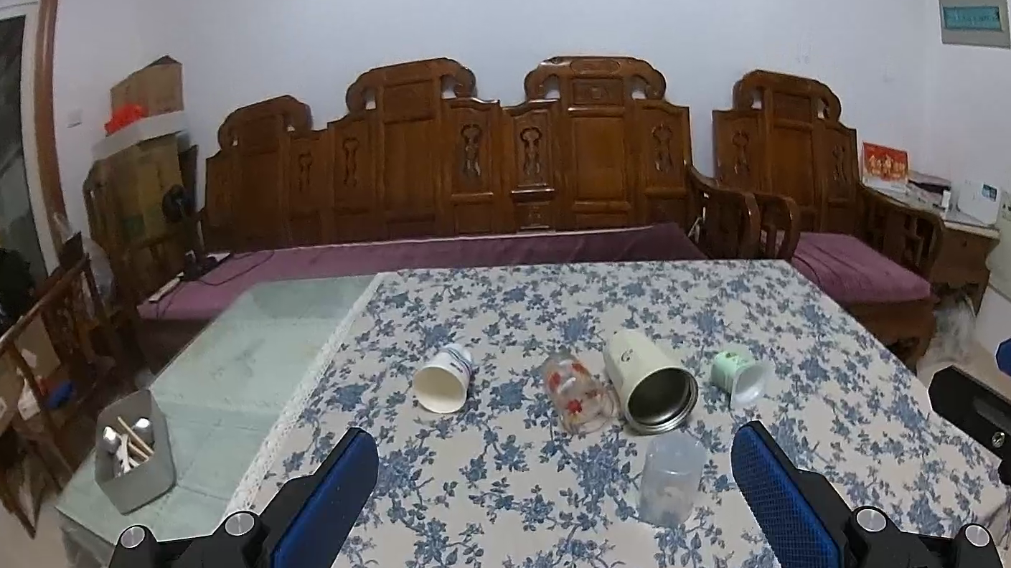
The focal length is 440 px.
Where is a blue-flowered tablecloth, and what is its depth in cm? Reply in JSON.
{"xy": [529, 556], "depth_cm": 35.7}
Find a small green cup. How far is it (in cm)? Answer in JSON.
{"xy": [738, 377], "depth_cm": 52.4}
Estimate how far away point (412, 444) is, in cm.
49.2
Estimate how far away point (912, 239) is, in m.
1.220
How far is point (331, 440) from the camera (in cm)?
48.4
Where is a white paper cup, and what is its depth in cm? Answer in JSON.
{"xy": [444, 379], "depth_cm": 53.2}
